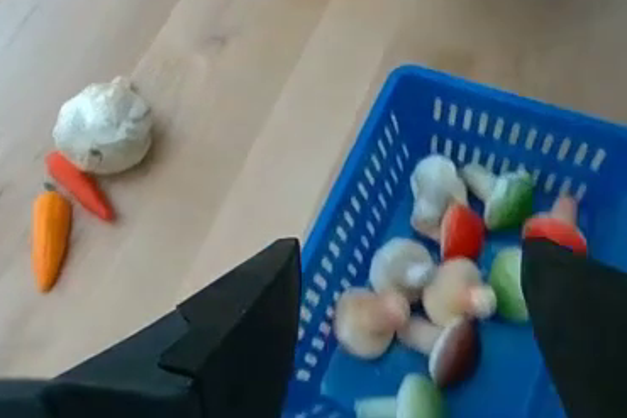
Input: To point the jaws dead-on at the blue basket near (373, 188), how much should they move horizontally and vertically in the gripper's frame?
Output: Move the gripper 5mm to the left and 31mm down.
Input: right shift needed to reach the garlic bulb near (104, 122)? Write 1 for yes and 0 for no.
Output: 0
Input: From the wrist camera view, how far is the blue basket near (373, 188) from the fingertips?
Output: Something like 131mm.
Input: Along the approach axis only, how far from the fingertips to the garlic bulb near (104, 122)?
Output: Still 163mm.
